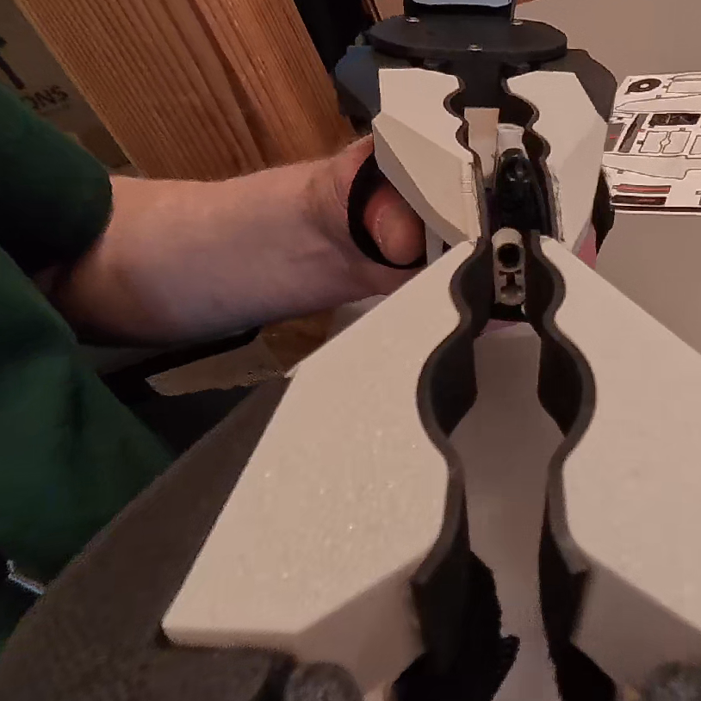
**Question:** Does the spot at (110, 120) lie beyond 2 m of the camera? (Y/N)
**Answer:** N

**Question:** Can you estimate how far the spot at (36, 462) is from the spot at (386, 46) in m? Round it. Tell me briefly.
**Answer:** The spot at (386, 46) and the spot at (36, 462) sit about 0.21 m from each other.

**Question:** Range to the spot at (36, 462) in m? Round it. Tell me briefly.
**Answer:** In camera coordinates, the spot at (36, 462) has a depth of 0.31 m.

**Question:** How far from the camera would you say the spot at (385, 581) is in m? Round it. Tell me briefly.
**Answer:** The spot at (385, 581) has a depth from the camera of 0.07 m.

